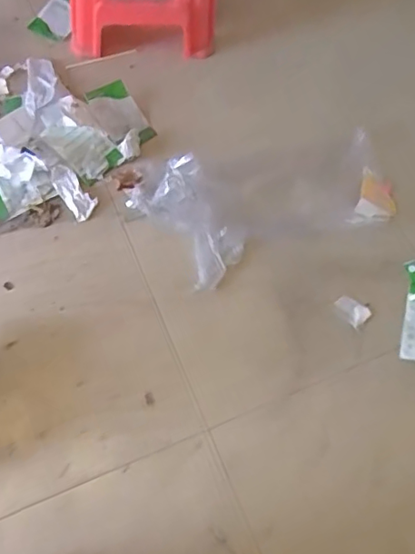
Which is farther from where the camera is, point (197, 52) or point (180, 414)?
point (197, 52)

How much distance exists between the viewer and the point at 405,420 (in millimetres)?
1213

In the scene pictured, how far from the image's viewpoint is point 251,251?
125.8 cm

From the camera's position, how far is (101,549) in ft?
3.408

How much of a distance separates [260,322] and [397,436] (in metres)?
0.345

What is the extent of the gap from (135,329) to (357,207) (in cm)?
56.6

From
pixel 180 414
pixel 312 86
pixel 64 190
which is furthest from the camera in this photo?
pixel 312 86

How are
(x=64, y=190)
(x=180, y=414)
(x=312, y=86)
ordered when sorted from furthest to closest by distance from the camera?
(x=312, y=86), (x=64, y=190), (x=180, y=414)

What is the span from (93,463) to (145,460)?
0.099 m

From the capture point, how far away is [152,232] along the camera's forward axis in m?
1.249

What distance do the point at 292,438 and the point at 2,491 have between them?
56.4 cm

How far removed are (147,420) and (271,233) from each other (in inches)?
18.96

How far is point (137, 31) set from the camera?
1.344 metres

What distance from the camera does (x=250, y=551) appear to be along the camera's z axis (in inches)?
41.58

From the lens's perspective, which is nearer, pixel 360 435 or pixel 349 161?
pixel 360 435

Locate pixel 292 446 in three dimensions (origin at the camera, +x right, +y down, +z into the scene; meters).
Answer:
(0.163, 0.329, 1.168)

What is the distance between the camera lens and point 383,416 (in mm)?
1208

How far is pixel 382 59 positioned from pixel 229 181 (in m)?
0.523

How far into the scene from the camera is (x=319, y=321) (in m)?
1.223

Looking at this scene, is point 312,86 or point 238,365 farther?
point 312,86

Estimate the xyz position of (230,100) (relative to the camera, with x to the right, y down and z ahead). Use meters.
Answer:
(0.055, -0.434, 1.363)

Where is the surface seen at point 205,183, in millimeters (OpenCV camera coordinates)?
(-5, -213, 1273)

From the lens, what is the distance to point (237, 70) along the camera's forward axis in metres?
1.408
